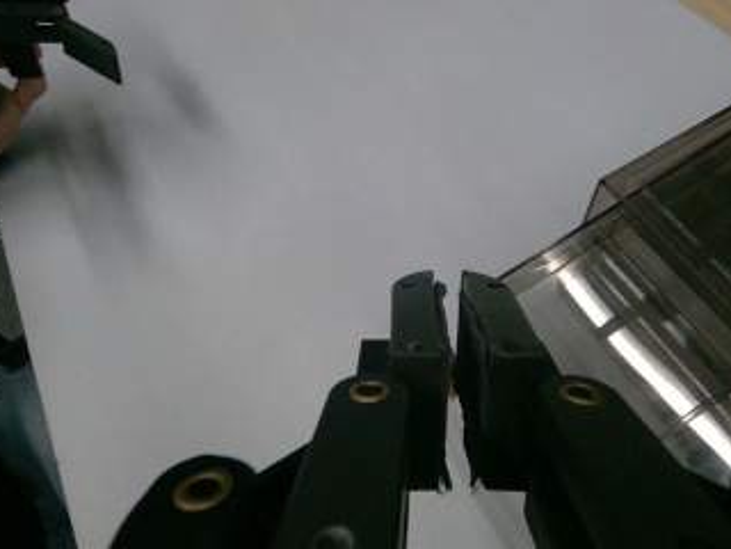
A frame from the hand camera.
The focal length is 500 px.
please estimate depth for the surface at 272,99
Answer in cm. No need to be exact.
38 centimetres
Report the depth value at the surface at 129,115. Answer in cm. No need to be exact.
40 centimetres
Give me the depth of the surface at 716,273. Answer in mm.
157 millimetres
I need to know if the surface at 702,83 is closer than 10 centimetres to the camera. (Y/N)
N
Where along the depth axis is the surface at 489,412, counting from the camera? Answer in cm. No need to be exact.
8 centimetres
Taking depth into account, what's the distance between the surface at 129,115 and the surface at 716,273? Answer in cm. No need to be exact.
41 centimetres
